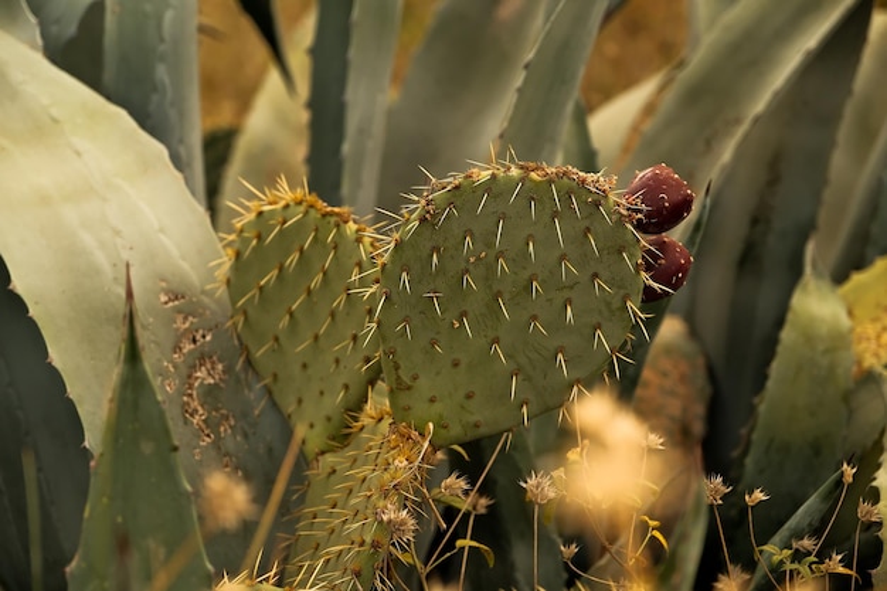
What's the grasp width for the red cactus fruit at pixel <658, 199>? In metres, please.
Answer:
0.041 metres.
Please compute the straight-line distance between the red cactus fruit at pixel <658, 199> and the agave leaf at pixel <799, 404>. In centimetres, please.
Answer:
34.5 centimetres.
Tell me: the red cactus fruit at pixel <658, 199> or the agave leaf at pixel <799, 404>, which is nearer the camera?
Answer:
The red cactus fruit.
